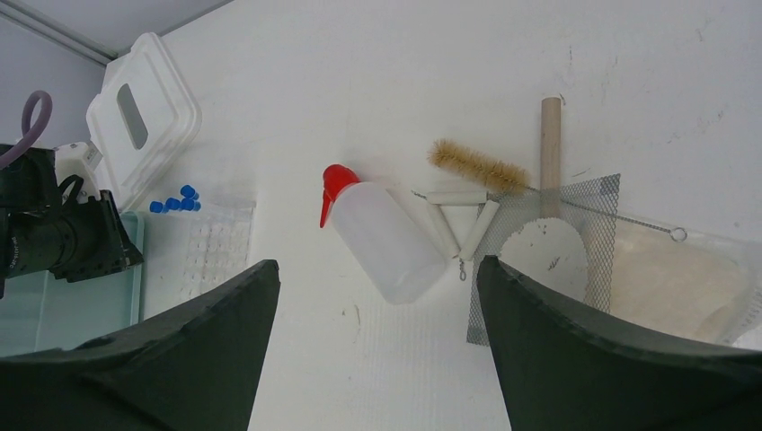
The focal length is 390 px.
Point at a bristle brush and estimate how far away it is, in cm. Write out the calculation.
Location: (499, 175)
Edges: (432, 149), (525, 186)
Span in the image = sqrt((525 - 432)^2 + (186 - 149)^2) = 100 px
True span: about 9.0 cm
Distance from the camera = focal length * true span / span in the image = 390 * 9.0 / 100 = 35.1 cm
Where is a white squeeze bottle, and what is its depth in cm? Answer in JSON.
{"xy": [398, 256], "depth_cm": 30.9}
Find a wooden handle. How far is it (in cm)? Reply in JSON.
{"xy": [551, 103], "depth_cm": 29.6}
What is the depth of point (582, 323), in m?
0.08
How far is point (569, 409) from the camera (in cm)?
7.9
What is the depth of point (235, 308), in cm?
10.4
